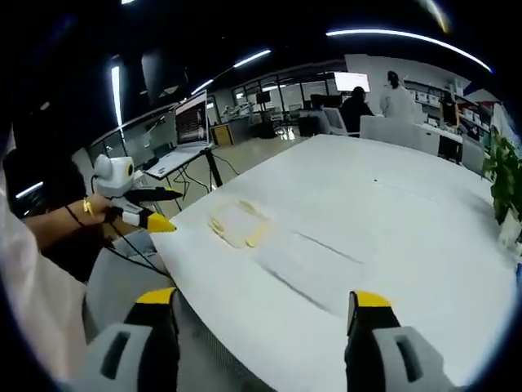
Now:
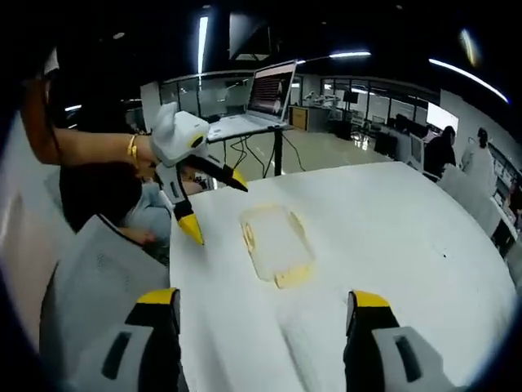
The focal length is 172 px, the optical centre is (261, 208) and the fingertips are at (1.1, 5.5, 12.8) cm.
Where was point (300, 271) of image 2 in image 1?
[261, 231]
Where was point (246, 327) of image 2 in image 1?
[240, 279]
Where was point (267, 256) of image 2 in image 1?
[235, 233]
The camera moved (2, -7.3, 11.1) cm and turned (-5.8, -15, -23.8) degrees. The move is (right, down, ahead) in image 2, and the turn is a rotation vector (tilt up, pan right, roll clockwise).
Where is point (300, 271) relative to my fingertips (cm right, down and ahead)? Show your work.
Same point in image 1: (261, 231)
Lens distortion: too large to triangulate
Estimated depth ≈ 26.6 cm
Right of the camera ≈ 6.5 cm
Down from the camera ≈ 10.3 cm
From the fingertips = (right, down, depth) − fingertips = (6.5, 10.3, 26.6) − (1.1, 5.5, 12.8) = (5.4, 4.8, 13.8) cm
Between the fingers? no
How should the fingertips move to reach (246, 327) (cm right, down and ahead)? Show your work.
Same point in image 1: (240, 279)
Lens distortion: too large to triangulate
Estimated depth ≈ 19.2 cm
Right of the camera ≈ -2.0 cm
Down from the camera ≈ 16.2 cm
From the fingertips = (right, down, depth) − fingertips = (-2.0, 16.2, 19.2) − (1.1, 5.5, 12.8) = (-3.1, 10.7, 6.4) cm
Between the fingers? no
